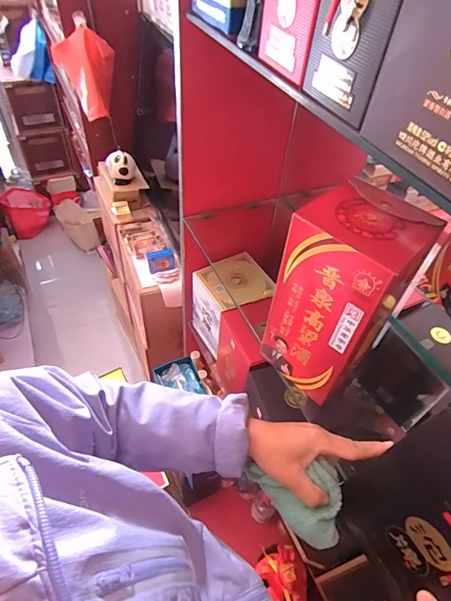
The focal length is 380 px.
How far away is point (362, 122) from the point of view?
31.3 centimetres

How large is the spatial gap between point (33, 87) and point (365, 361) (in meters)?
2.542

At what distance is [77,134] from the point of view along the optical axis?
7.523 feet

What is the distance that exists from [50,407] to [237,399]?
0.206m

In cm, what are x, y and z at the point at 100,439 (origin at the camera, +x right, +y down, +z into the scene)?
(-12.0, 13.4, 36.3)

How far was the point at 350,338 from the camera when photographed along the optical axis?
0.445 meters

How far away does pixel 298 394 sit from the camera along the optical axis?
28.11 inches

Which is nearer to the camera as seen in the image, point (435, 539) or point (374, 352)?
point (435, 539)

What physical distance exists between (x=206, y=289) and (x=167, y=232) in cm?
63.1

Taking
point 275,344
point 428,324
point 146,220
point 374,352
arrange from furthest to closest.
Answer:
1. point 146,220
2. point 374,352
3. point 428,324
4. point 275,344

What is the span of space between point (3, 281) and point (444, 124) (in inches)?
94.85

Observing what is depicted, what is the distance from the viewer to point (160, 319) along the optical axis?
1404 millimetres

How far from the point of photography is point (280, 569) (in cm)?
88.8

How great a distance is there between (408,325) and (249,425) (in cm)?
57.7

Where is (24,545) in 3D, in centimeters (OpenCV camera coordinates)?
(-8.5, 10.3, 16.0)

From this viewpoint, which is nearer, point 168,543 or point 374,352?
point 168,543

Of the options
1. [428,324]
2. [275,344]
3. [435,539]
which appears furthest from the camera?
[428,324]

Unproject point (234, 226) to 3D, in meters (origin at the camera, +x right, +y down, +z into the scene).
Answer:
(0.021, -0.179, 0.916)

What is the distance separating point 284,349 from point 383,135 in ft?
1.076

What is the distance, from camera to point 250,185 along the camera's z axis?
3.169ft

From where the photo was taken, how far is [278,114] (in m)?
0.791

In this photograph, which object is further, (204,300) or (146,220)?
(146,220)

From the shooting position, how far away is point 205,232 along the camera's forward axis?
910 millimetres
